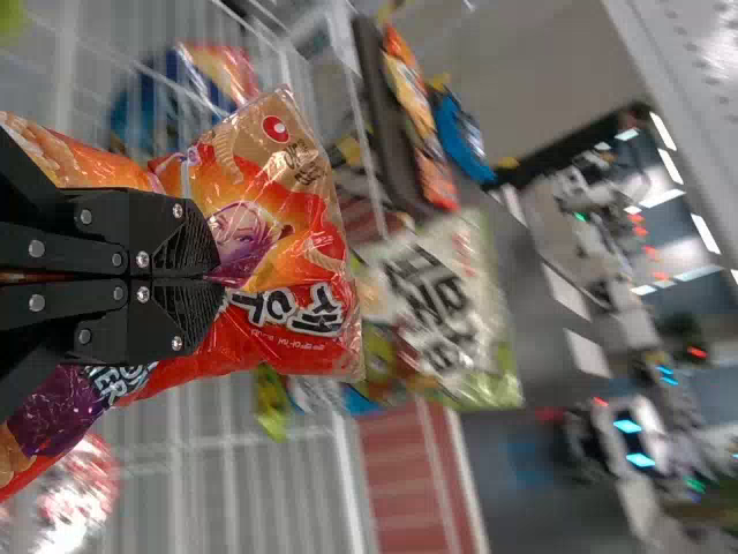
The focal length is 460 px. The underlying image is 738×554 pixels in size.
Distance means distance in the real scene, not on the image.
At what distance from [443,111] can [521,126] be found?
2.423 feet

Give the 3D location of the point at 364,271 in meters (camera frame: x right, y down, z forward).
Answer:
(-0.007, -0.002, 0.358)

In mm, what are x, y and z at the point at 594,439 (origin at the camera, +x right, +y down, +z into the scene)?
(1874, 1407, 3839)

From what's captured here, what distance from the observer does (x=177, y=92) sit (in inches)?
19.69

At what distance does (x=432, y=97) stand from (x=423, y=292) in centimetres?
161.0

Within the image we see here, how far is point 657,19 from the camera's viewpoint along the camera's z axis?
1.037 ft

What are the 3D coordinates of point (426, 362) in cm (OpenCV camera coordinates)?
(3.8, 6.4, 33.0)

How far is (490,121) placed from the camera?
2.188 m

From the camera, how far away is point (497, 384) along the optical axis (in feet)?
1.150

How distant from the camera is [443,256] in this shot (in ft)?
1.198

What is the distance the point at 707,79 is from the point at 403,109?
117.6 cm

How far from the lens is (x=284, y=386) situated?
1.096ft

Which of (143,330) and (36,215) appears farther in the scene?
(143,330)

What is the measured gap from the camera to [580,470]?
3859 millimetres

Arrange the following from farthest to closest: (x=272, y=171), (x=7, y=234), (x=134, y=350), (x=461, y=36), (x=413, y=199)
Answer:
1. (x=461, y=36)
2. (x=413, y=199)
3. (x=272, y=171)
4. (x=134, y=350)
5. (x=7, y=234)

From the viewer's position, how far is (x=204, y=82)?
1.663 feet

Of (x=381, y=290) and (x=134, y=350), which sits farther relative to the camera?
(x=381, y=290)

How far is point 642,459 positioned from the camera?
3510 mm

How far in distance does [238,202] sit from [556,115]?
91.62 inches

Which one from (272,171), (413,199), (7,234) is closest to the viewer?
(7,234)

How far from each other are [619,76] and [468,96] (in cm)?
67.4

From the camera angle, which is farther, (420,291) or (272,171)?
(420,291)

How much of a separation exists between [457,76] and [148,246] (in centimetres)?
201.6
